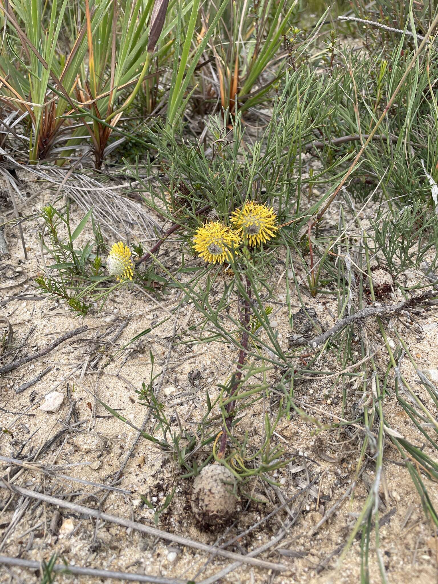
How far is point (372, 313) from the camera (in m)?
0.280
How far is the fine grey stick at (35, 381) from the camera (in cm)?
28.4
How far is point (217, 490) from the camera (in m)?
0.216
